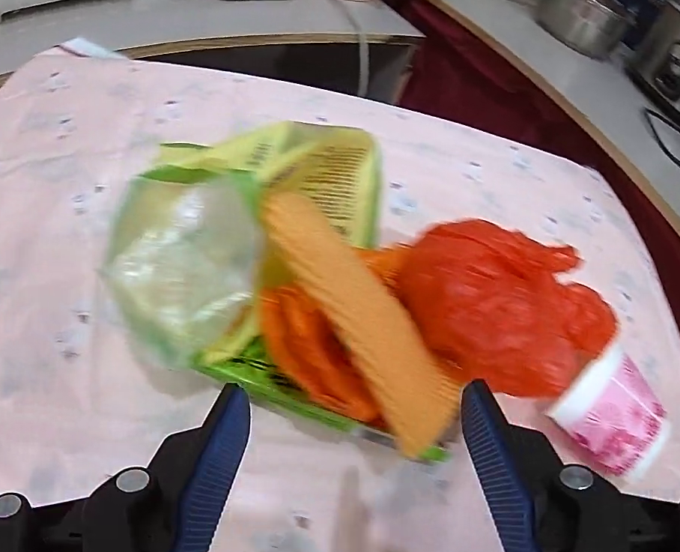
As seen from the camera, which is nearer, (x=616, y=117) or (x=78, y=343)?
(x=78, y=343)

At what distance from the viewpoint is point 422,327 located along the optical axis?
22.4 cm

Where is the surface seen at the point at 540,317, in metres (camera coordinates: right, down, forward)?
(0.094, 0.020, 0.203)

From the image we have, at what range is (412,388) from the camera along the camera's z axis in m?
0.203

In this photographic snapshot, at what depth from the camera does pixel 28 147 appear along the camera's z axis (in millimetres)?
301

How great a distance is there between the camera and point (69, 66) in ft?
1.225

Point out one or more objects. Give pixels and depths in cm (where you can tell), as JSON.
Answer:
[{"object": "orange foam net", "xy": [359, 322]}, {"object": "green wrapper", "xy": [232, 247], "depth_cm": 18.2}, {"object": "crumpled red bag", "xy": [502, 299], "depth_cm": 20.8}]

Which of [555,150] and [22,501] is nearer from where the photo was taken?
[22,501]

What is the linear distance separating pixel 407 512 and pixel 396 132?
0.322 metres

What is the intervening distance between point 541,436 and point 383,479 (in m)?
0.157

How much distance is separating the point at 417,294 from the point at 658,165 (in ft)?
1.624

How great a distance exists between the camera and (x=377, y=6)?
0.681 m

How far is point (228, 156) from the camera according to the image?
0.183m

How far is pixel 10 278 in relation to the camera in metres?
0.237

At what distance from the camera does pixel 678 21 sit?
0.555 meters

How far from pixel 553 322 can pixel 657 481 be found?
19.3 centimetres

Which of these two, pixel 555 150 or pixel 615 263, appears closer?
pixel 615 263

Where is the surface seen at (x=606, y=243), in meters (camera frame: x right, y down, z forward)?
(0.260, -0.031, 0.396)
